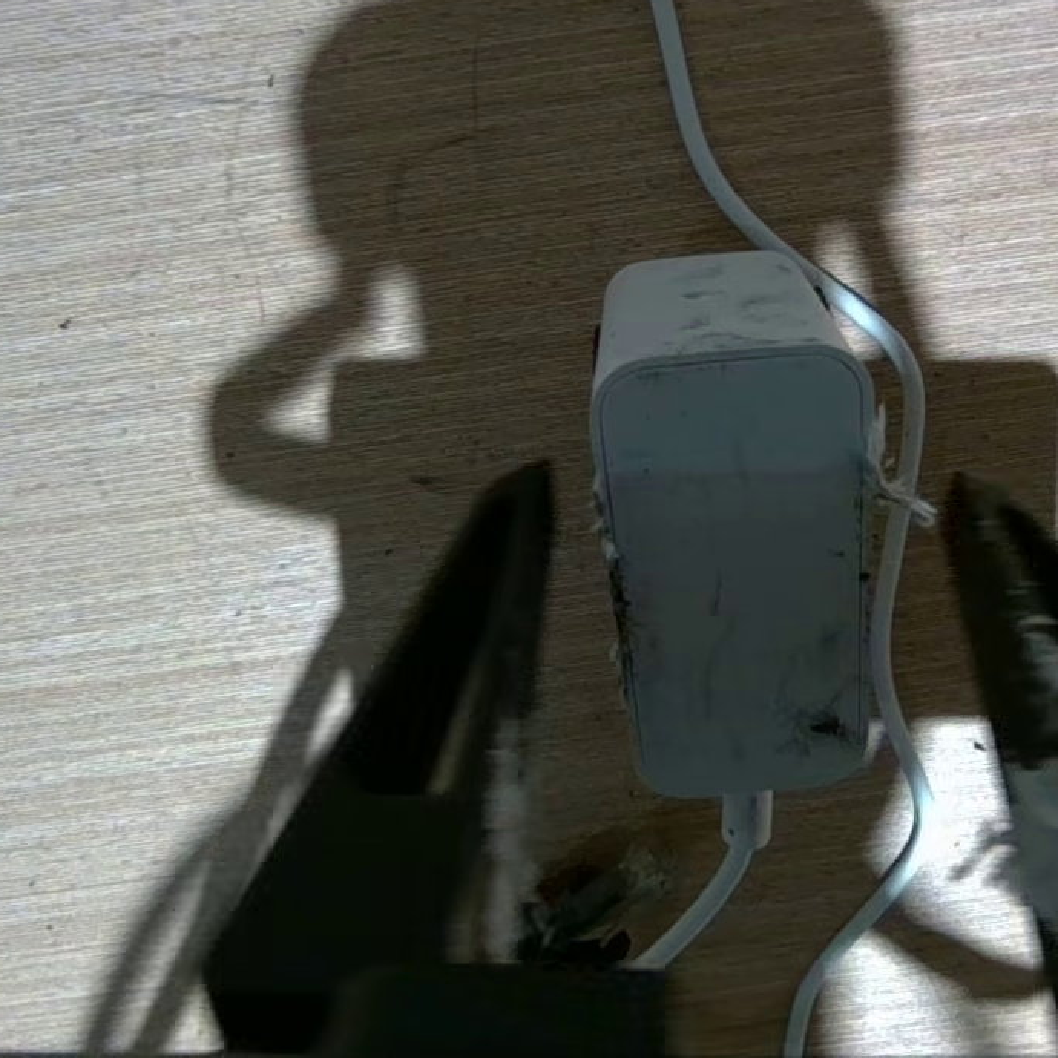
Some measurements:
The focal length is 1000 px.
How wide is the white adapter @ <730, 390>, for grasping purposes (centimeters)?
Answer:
It's about 2.9 cm across.
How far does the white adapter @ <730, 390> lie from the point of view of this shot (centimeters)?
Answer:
Approximately 10.7 cm.
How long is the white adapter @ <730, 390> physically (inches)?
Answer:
around 2.7 in
